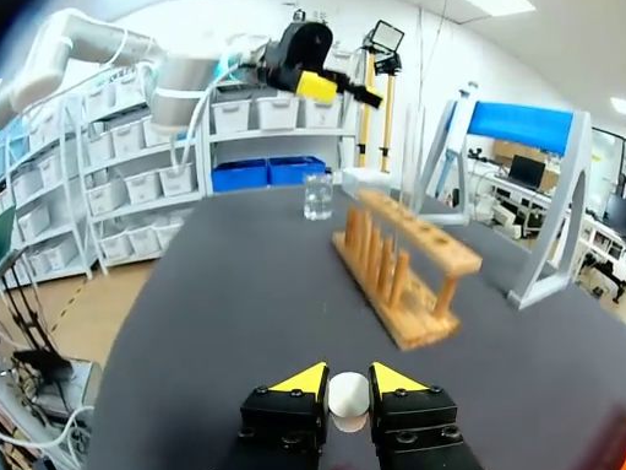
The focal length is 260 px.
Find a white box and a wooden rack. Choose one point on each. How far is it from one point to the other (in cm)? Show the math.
White box: pixel (278, 113), depth ≈ 147.4 cm
Wooden rack: pixel (417, 317), depth ≈ 24.9 cm
Offset across the image ≈ 125.4 cm
Depth offset = 147.4 - 24.9 = 122.5 cm
Distance = √(offset across the image² + depth offset²) = √(125.4² + 122.5²) = 175.3 cm
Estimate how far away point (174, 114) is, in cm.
28.0
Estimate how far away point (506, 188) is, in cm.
168.2
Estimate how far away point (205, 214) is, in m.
0.540
